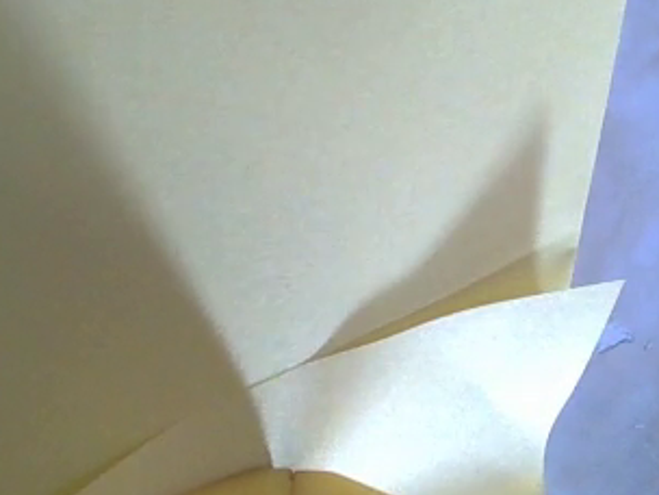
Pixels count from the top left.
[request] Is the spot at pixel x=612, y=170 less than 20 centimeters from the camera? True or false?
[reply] true
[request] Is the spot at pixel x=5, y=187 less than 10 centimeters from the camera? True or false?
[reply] true
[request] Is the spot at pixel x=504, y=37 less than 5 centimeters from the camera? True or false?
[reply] false
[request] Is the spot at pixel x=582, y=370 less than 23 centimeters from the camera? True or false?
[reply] true
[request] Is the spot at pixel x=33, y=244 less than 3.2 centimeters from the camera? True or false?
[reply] false
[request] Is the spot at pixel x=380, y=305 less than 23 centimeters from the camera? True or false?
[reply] true
